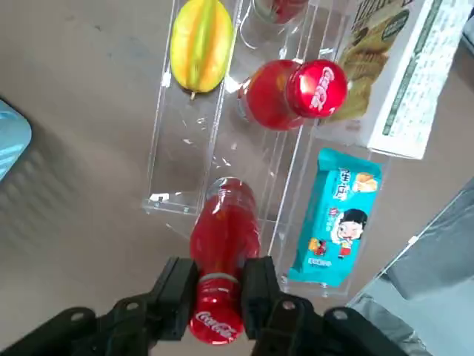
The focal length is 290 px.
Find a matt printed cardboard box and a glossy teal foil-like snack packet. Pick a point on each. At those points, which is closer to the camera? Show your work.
Matt printed cardboard box: at (404, 73), depth ≈ 15.2 cm
Glossy teal foil-like snack packet: at (330, 225), depth ≈ 23.7 cm
Depths: 15.2 < 23.7
Closer to the camera: matt printed cardboard box
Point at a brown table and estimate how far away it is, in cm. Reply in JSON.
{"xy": [67, 112], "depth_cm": 36.9}
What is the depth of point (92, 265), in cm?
42.1
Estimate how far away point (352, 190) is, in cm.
23.2
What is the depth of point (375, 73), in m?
0.171
